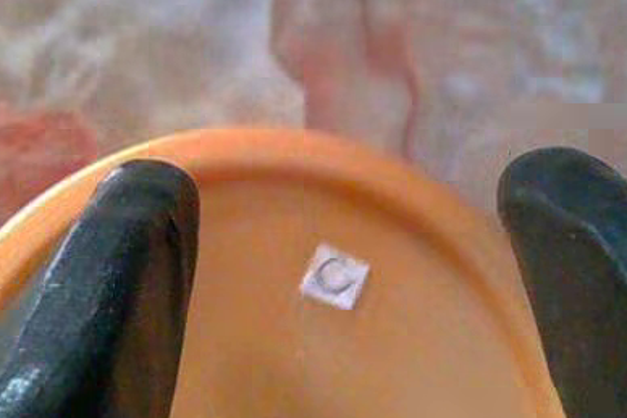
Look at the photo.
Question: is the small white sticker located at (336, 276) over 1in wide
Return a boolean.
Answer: False

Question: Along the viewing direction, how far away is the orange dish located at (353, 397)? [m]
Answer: 0.131m.

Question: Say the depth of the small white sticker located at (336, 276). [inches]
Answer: 5.5in.

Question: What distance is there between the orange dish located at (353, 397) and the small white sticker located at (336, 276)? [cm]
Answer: 2.5cm.

